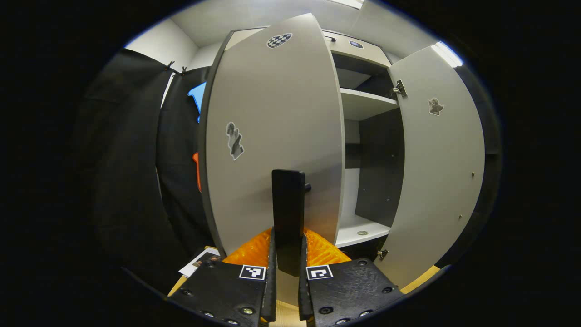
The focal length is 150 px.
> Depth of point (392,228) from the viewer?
302 mm, roughly.
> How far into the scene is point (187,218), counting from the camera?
About 631 mm.
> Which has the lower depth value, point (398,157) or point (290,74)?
Point (290,74) is closer to the camera.
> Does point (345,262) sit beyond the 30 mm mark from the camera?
yes
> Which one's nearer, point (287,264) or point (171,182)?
Going with point (287,264).
